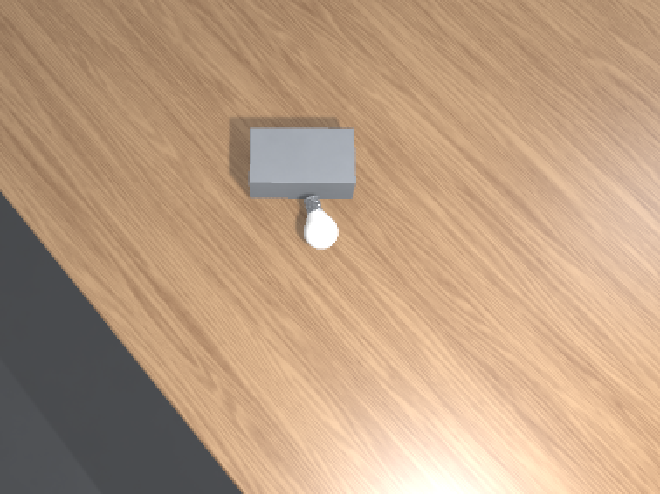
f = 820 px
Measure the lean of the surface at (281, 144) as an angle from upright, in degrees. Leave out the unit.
90
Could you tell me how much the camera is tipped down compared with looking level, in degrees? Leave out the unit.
72
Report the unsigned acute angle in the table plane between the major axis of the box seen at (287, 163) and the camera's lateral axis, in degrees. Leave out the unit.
1
